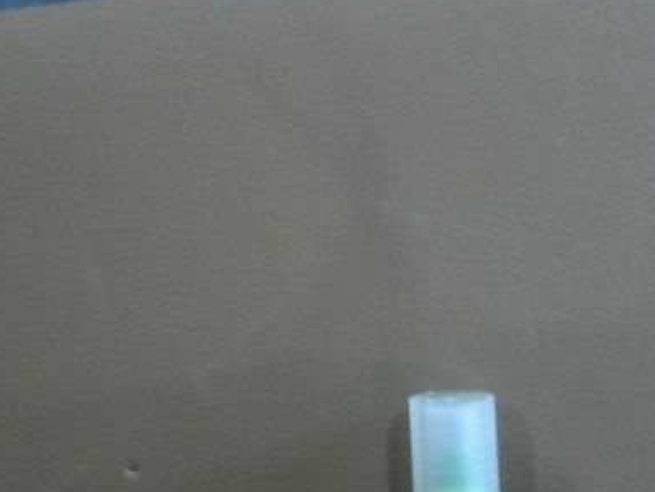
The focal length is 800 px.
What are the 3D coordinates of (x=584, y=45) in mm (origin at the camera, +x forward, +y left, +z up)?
(155, -51, 40)

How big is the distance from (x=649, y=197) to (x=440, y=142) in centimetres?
4.3

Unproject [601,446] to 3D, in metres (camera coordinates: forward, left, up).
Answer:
(0.151, -0.052, -0.038)

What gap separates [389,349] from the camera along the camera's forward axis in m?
0.15

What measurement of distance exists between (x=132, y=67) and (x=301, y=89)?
34 millimetres

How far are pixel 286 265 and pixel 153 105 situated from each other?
0.135 ft

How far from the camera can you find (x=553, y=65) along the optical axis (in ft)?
0.51

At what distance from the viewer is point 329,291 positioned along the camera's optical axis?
15.5 centimetres

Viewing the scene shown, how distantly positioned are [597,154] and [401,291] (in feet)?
0.16

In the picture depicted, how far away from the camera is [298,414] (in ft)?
0.50

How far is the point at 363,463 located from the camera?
0.501ft

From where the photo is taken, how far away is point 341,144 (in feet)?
0.51

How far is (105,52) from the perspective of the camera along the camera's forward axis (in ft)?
0.52

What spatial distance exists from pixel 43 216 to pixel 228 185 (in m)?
0.04

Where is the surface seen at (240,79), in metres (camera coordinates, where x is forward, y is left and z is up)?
(0.157, 0.017, 0.033)

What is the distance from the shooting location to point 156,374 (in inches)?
6.10

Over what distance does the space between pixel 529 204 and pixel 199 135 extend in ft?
0.22

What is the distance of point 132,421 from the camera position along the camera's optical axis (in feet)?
0.51
